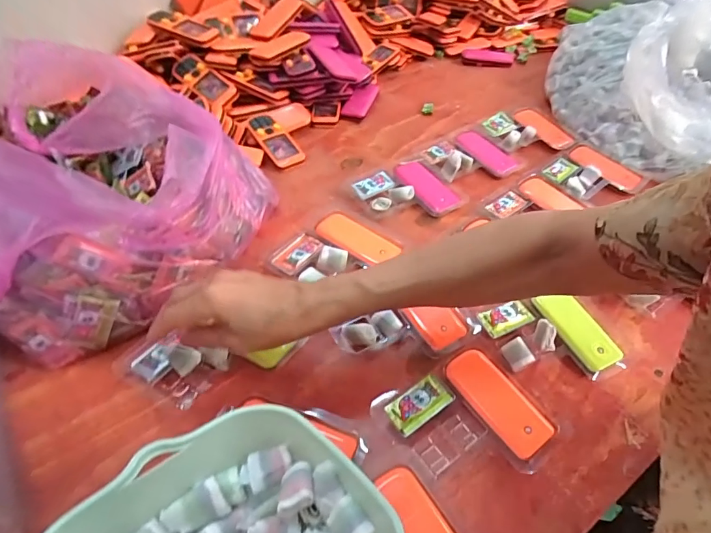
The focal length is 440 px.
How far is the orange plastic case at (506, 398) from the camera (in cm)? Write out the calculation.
Edges: (454, 357), (540, 448)
Real size ≈ 11.3 cm
Size in pixels = √((540 − 454)² + (448 − 357)²) = 125 px
Distance = focal length × real size ÷ size in pixels = 440 × 11.3 ÷ 125 = 39.8 cm
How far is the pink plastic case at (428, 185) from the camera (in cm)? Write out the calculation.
Edges: (402, 162), (451, 211)
Real size ≈ 9.4 cm
Size in pixels = √((451 − 402)² + (211 − 162)²) = 69 px
Distance = focal length × real size ÷ size in pixels = 440 × 9.4 ÷ 69 = 59.9 cm
